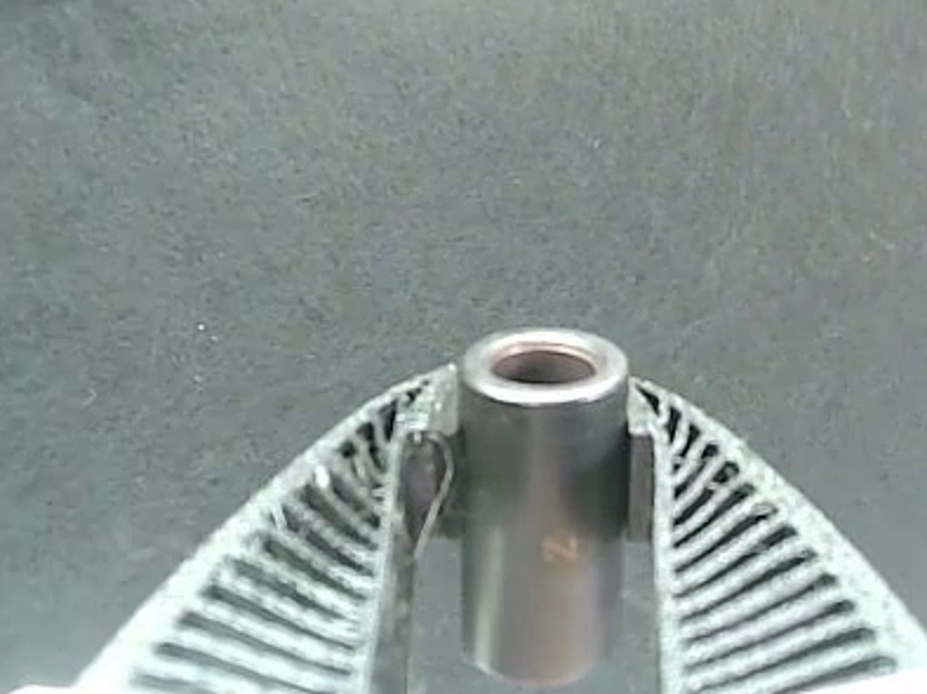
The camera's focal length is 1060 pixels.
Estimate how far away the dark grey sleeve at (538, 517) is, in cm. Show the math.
Physical size ≈ 4.4 cm
Edges: (538, 328), (538, 683)
Apparent size = 683 − 328 = 355 px
Depth = focal length × physical size ÷ apparent size = 1060 × 4.4 ÷ 355 = 13.1 cm
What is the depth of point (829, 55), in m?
0.442
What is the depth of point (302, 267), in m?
0.283
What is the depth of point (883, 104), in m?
0.447
